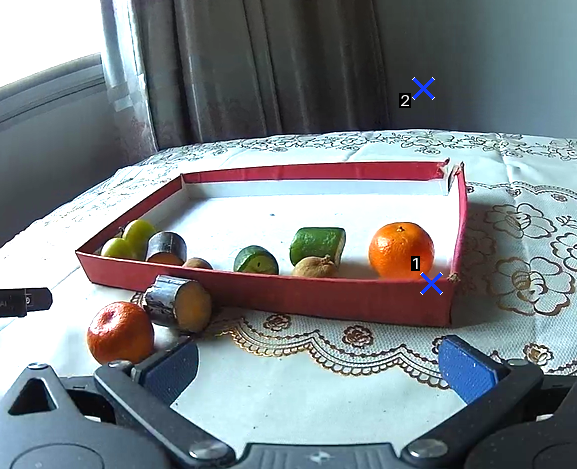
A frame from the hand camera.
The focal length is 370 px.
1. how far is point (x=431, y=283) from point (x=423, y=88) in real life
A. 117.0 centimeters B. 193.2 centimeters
A. 117.0 centimeters
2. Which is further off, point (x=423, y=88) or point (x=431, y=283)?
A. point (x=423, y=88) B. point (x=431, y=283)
A. point (x=423, y=88)
